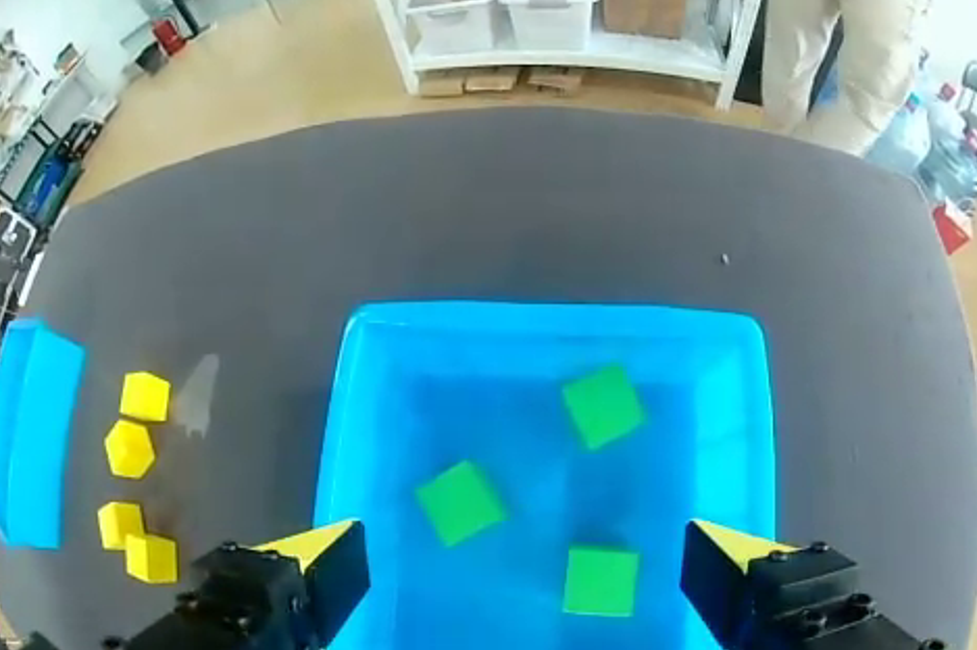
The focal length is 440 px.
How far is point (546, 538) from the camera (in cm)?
20.7
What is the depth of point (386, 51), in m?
1.456
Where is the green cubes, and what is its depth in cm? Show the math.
Position in the image: (461, 501)
Edge pixels: (445, 471), (476, 535)
Span in pixels = sqrt((476 - 445)^2 + (535 - 471)^2) = 71 px
Physical span ≈ 3.2 cm
Depth = focal length * physical span / span in pixels = 440 * 3.2 / 71 = 19.8 cm
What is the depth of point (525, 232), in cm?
26.0
